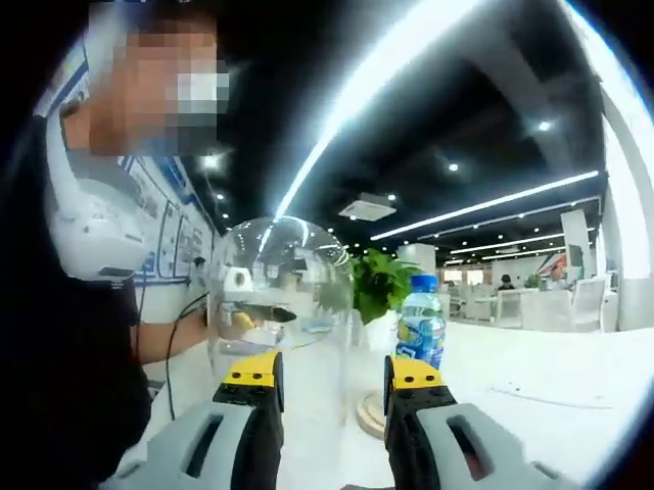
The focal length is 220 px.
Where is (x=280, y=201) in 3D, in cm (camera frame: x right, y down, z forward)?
(-113.1, -103.2, 424.9)

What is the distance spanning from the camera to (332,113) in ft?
7.102

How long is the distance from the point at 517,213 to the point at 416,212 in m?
2.456

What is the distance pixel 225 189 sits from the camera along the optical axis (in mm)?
3892

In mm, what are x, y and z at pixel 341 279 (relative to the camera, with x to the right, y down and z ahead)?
(5, 25, 194)

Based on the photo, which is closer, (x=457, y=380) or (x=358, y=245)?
(x=457, y=380)

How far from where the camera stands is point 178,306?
9.761 feet

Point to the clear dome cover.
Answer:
(282, 296)

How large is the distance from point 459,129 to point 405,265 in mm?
2488

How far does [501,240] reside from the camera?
181.94 inches

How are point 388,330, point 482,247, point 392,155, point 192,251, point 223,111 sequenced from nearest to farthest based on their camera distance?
point 388,330, point 223,111, point 392,155, point 192,251, point 482,247

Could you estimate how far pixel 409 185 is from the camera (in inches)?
135.04

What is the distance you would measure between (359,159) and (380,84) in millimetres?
1355

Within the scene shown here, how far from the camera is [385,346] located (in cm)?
64.7

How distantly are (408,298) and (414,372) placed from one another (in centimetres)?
21.2

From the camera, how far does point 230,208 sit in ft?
15.308

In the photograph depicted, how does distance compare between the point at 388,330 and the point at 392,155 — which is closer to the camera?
the point at 388,330

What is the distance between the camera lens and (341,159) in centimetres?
303.4
